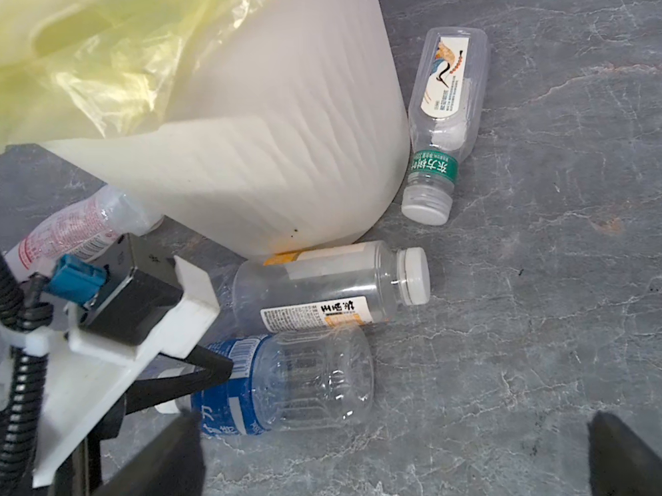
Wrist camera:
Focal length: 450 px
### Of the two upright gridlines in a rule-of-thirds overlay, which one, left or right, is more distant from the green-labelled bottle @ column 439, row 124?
left

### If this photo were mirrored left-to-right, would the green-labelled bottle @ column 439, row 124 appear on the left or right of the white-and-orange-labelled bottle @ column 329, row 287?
left

